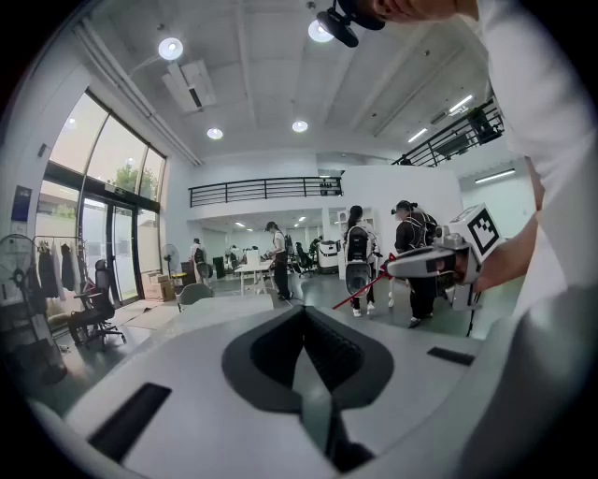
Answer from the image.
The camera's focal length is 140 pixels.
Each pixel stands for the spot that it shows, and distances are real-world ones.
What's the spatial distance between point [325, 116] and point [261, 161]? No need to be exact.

10 ft.

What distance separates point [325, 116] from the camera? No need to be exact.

14 ft.

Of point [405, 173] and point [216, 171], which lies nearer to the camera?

Point [405, 173].

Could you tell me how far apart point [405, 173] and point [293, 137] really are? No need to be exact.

14 ft.

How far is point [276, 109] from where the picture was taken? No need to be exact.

12 ft.

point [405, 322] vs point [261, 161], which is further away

Point [261, 161].

